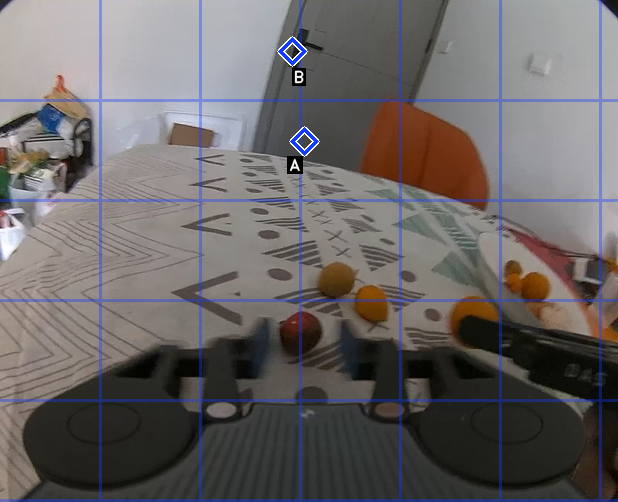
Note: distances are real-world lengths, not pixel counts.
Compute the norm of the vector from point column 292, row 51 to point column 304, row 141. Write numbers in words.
Twenty-one inches
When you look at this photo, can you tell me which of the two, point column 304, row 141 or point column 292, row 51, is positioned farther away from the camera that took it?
Point column 304, row 141
